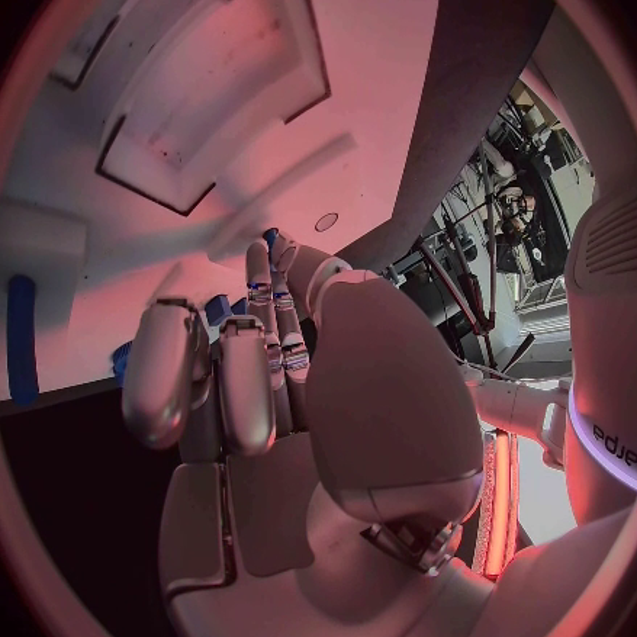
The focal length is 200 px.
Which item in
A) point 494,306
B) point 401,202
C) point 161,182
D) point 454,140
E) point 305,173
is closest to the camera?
point 161,182

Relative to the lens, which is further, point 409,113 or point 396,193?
point 396,193

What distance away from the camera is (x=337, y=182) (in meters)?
0.118

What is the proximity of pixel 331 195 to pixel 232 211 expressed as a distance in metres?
0.068

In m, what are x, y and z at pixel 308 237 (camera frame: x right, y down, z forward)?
(-0.009, -0.057, 0.166)

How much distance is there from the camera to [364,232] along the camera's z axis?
24.2cm

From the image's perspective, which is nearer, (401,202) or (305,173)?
(305,173)

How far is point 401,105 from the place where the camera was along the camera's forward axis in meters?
0.082

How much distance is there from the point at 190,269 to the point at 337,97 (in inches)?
4.89

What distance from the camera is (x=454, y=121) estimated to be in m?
0.109

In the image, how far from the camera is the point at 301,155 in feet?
0.297

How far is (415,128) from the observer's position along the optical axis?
0.105 m

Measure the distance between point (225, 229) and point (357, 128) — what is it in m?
0.092

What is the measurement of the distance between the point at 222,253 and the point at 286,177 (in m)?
0.062

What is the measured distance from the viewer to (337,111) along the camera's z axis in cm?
7.5

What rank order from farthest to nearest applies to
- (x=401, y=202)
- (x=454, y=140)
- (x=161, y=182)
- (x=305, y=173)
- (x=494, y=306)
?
(x=494, y=306), (x=401, y=202), (x=454, y=140), (x=305, y=173), (x=161, y=182)

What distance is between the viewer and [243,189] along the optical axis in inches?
3.60

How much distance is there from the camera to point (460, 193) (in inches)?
77.50

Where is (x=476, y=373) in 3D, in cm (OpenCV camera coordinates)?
(37.8, 10.8, 36.9)

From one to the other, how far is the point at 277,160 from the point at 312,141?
0.020 metres

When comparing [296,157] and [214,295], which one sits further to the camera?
[214,295]

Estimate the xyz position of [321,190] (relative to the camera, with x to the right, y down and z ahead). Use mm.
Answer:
(2, -67, 118)

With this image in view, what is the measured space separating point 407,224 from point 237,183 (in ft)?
1.002
